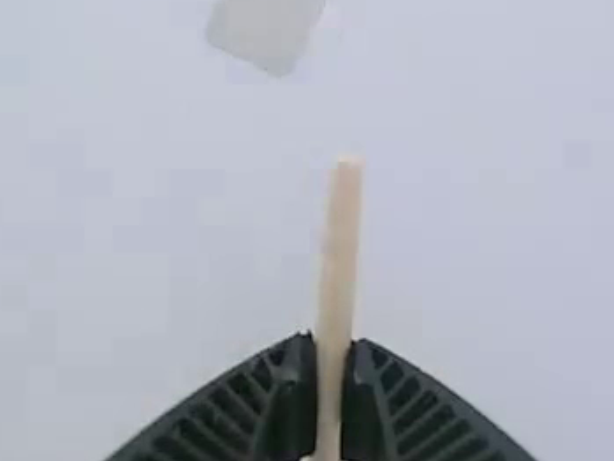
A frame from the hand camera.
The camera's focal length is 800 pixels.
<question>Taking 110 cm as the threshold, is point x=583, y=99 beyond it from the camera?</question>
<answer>no</answer>
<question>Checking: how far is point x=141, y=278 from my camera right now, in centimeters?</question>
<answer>50 cm</answer>
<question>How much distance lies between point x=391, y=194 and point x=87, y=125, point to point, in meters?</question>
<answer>0.19 m</answer>
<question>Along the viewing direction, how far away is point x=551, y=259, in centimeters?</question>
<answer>48 cm</answer>
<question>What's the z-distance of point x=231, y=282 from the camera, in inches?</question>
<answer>20 in</answer>
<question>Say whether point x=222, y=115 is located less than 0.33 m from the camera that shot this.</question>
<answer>no</answer>
